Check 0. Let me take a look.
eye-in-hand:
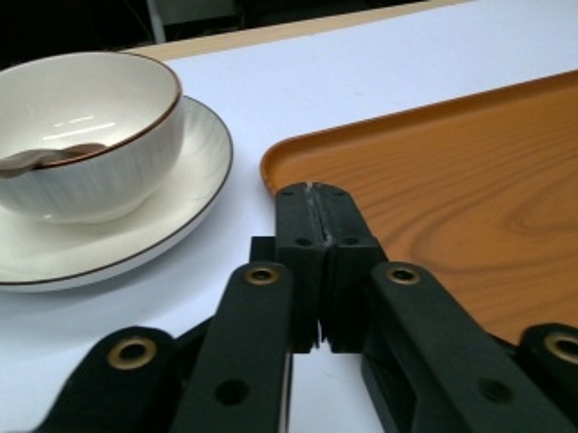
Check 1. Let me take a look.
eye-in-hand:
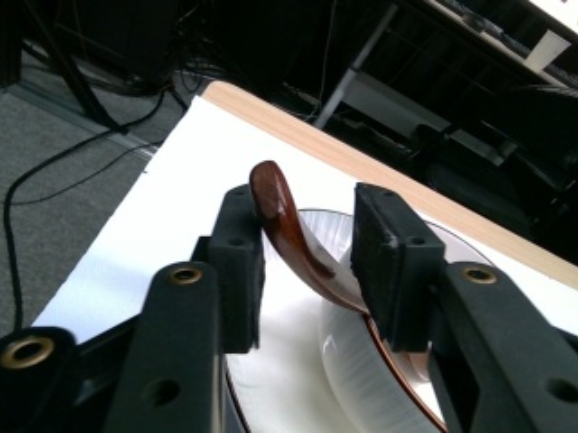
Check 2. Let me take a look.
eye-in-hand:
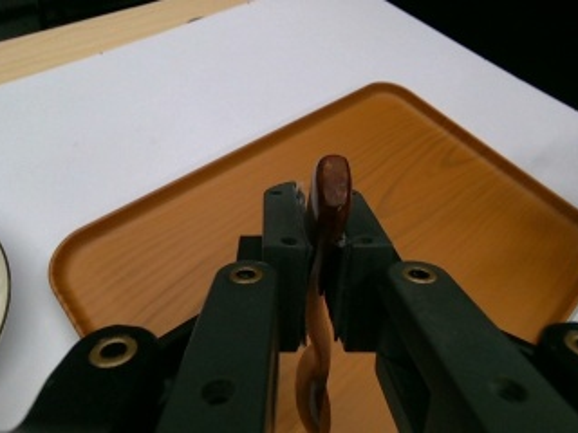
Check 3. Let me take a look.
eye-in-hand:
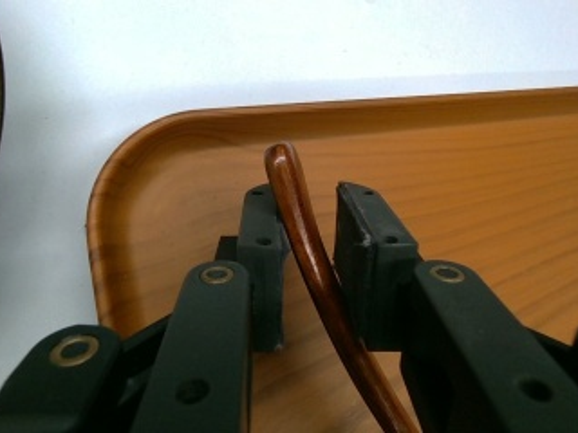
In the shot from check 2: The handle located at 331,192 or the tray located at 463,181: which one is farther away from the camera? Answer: tray
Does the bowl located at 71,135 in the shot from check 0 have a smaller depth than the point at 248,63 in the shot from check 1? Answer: yes
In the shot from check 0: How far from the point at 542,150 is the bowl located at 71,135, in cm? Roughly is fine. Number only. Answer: 32
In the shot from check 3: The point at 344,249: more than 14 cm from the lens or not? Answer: no
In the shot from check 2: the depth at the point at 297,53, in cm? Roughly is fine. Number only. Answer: 46
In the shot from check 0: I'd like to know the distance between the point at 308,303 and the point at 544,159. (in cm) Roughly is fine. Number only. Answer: 27
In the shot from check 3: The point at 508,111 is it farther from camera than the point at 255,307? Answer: yes
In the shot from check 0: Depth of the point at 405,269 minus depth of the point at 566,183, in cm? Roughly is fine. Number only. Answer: -18
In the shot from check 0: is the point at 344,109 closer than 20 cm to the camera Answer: no
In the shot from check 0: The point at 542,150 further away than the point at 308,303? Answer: yes
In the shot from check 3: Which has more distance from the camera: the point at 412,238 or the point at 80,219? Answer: point at 80,219
